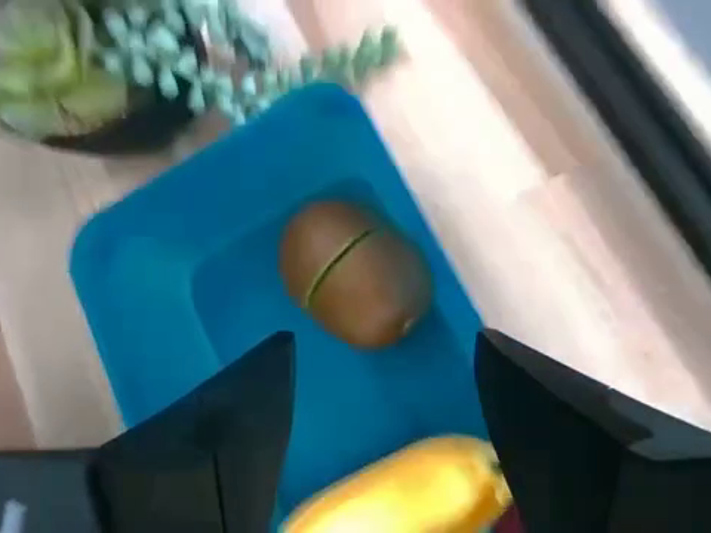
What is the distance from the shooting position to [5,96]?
186 millimetres

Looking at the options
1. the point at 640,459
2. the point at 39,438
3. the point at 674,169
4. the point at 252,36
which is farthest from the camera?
the point at 39,438

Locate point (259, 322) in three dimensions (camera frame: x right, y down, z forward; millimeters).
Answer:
(-46, 27, 231)

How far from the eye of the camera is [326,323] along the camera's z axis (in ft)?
0.62

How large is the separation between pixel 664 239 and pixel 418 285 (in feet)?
0.34

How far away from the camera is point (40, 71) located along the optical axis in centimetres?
18.6

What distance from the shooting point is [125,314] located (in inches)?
7.39

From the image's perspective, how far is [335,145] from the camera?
0.21 m

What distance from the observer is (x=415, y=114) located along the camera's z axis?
8.99 inches

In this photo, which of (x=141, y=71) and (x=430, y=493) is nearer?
(x=430, y=493)

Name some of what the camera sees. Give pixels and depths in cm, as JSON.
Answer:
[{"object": "yellow banana", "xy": [414, 477], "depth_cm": 17.0}]

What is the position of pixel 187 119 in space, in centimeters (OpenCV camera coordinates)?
(-8.1, -7.1, 23.0)

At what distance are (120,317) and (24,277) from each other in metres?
0.12

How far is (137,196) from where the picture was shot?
17.9 centimetres

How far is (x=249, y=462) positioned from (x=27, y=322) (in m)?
0.25

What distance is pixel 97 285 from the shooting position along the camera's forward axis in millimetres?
182

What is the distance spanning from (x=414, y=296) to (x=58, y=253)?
0.20m

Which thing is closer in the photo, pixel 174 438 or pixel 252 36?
pixel 174 438
